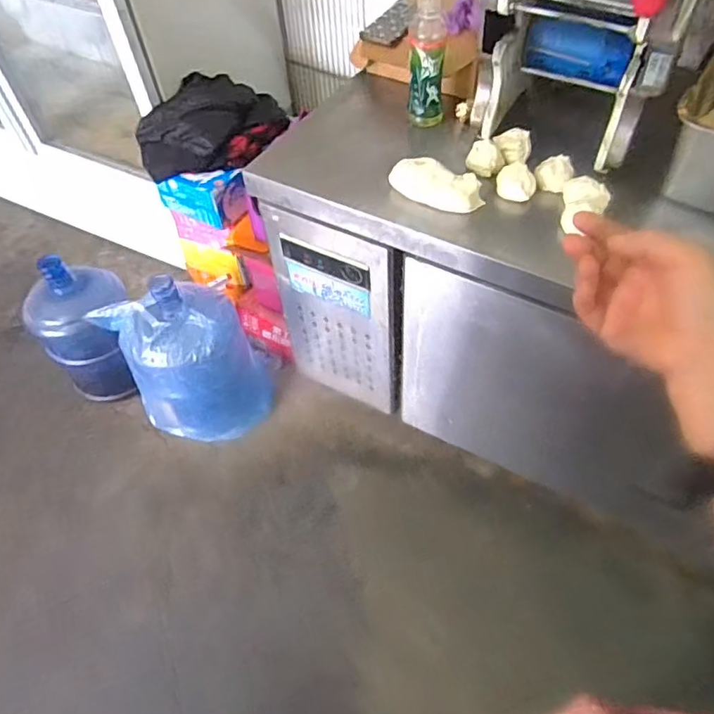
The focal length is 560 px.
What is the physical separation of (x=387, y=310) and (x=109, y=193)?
1.533 meters

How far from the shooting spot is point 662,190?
3.046 ft

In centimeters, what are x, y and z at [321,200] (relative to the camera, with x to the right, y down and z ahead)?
(-5.5, -27.0, 97.3)

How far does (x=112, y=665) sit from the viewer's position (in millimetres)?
1282

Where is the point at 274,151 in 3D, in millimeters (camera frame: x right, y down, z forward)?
(-144, -379, 1049)

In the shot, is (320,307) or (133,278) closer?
(320,307)

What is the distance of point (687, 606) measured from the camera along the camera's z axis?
3.868ft

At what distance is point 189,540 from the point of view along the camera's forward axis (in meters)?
1.430

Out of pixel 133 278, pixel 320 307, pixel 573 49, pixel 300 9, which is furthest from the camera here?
pixel 133 278

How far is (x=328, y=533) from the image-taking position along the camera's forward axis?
4.700ft

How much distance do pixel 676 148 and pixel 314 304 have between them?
758 mm

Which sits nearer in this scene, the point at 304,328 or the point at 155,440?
the point at 304,328

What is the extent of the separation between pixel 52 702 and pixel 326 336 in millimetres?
961

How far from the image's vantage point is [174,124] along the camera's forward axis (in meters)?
1.389

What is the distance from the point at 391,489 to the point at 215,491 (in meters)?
0.458

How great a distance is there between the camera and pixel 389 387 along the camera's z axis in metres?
1.329

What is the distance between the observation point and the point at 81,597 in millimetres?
1368

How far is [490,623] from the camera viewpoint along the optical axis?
4.330 feet

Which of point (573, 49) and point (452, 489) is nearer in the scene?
point (573, 49)

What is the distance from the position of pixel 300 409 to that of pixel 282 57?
1077 mm

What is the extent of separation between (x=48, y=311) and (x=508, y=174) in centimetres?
115.9

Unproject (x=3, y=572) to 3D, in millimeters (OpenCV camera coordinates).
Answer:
(-816, 507, 1414)

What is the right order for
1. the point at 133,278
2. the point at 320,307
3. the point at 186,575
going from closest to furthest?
the point at 320,307
the point at 186,575
the point at 133,278
